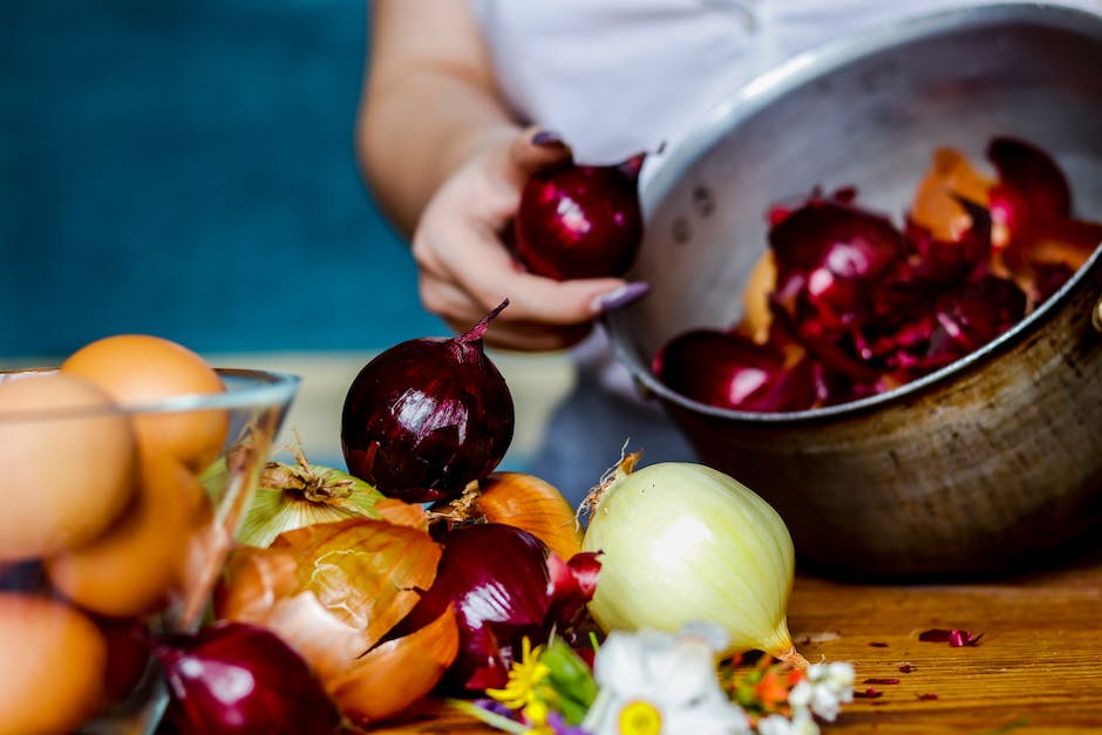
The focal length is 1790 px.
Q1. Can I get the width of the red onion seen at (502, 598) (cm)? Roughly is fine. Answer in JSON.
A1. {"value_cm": 6}

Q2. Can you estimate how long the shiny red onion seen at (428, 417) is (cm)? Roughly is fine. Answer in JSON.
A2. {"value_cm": 7}

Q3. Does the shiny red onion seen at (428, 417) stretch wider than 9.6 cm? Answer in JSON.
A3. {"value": false}

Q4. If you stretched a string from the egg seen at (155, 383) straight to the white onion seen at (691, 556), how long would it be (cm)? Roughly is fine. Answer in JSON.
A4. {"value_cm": 17}

